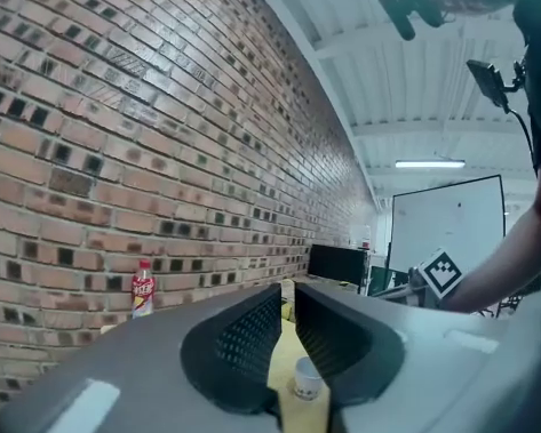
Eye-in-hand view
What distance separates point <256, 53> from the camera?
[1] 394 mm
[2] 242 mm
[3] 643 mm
[3] 643 mm
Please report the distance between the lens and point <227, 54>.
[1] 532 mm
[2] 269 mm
[1] 532 mm
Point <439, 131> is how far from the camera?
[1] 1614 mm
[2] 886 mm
[1] 1614 mm
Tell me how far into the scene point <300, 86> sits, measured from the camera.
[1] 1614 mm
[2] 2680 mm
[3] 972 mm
[3] 972 mm
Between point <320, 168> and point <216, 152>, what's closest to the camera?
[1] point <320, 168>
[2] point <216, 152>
[2] point <216, 152>
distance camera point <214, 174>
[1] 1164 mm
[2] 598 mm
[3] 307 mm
[2] 598 mm
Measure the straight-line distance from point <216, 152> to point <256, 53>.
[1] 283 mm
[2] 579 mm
[2] 579 mm
